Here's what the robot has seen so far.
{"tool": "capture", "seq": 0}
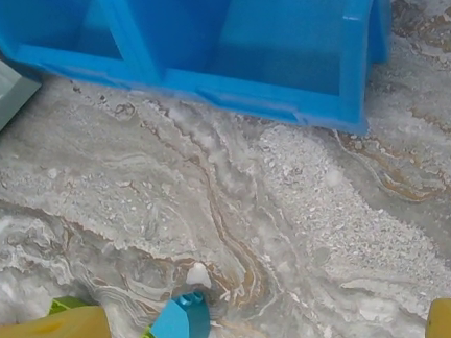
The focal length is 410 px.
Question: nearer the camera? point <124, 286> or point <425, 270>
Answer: point <425, 270>

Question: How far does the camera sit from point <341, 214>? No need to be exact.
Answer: 277 mm

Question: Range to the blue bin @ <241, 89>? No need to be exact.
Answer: 254 mm

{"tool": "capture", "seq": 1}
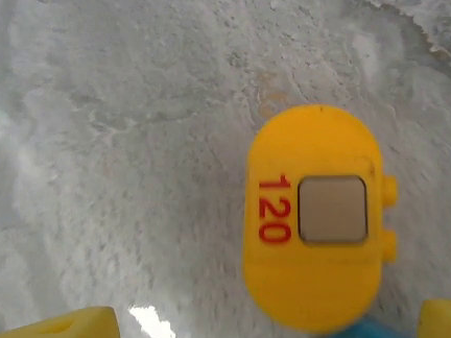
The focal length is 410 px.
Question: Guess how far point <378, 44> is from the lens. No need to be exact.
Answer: 144 mm

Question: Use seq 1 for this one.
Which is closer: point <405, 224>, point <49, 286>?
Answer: point <405, 224>

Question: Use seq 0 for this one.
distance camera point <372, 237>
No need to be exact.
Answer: 267 mm

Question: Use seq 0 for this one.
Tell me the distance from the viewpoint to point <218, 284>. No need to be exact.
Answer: 308 mm

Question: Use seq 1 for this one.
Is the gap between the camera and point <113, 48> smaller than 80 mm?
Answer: no

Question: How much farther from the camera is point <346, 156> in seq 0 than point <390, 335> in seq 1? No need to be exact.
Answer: 164 mm

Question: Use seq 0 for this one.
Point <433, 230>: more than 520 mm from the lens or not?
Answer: no

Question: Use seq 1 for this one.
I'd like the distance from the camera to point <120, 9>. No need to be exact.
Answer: 168 mm

